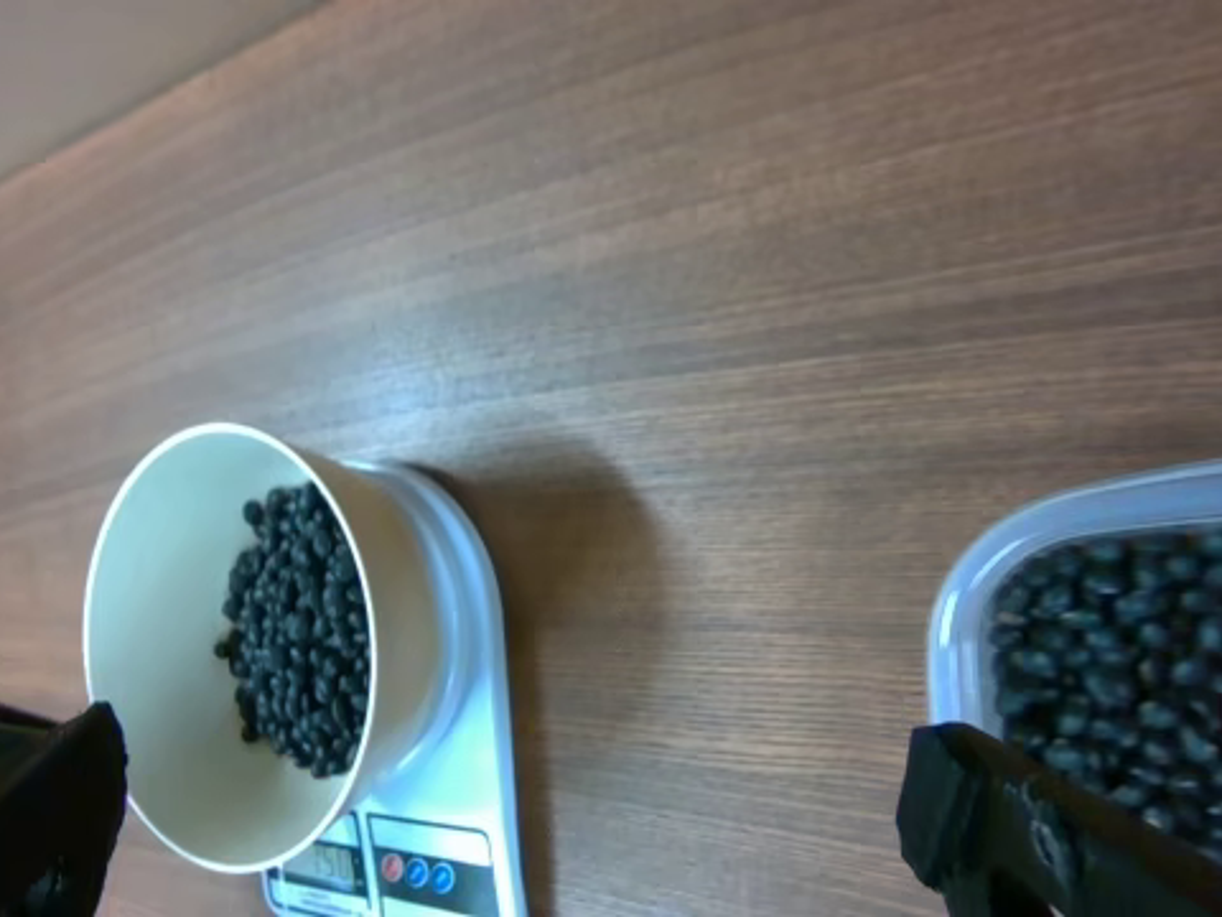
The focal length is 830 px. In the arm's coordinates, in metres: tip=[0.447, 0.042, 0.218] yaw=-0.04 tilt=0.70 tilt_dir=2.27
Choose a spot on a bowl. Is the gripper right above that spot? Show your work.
Bowl: at (225, 801)
Spot straight below the gripper: (845, 599)
Offset right in the picture ≈ -0.233 m
Offset up in the picture ≈ -0.090 m
Picture right, in the arm's axes = (cos(yaw), sin(yaw)) = (cos(-0.04), sin(-0.04)) = (0.999, -0.040)
Picture up, in the arm's axes = (-sin(yaw), cos(yaw)) = (0.040, 0.999)
Move = offset right · picture right + offset up · picture up = -0.233 · (0.999, -0.040) + (-0.090) · (0.040, 0.999) = (-0.236, -0.081) m
Target = tip + move = (0.447, 0.042) + (-0.236, -0.081) = (0.211, -0.039) m
Length of the move = √((-0.236)² + (-0.081)²) = 0.250 m
Lined up (within 0.02 m)? 0.250 ≥ 0.02, so no
